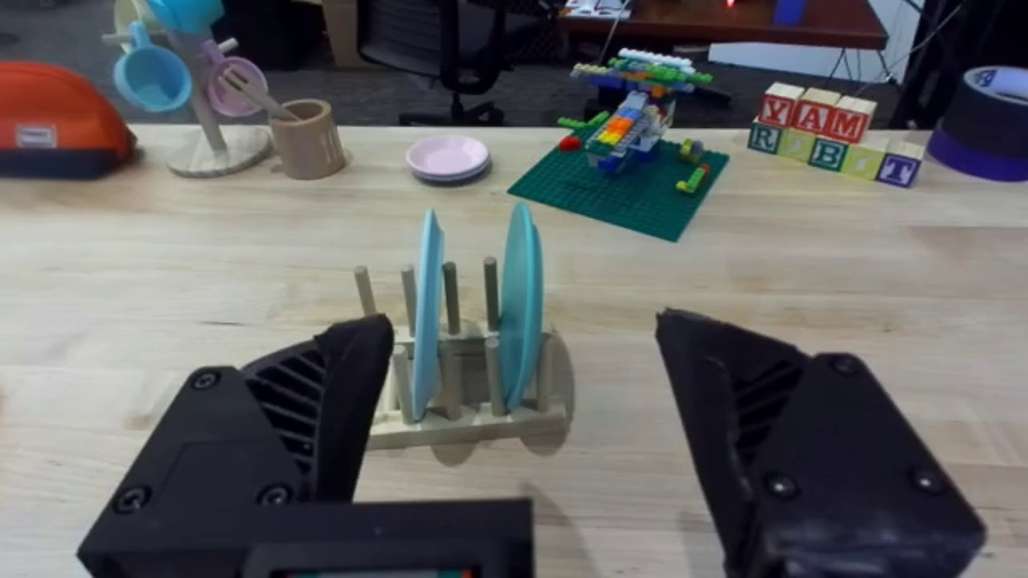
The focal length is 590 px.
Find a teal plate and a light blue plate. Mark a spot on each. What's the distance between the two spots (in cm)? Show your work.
Teal plate: at (518, 305), depth ≈ 29.9 cm
Light blue plate: at (426, 313), depth ≈ 27.5 cm
Difference in the image plane ≈ 4.3 cm
Depth difference = 29.9 - 27.5 = 2.4 cm
Distance = √(difference in the image plane² + depth difference²) = √(4.3² + 2.4²) = 4.9 cm
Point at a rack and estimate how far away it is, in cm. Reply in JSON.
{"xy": [468, 408], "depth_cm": 33.7}
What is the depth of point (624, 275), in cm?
44.6
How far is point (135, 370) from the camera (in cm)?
38.3
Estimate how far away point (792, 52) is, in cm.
274.8
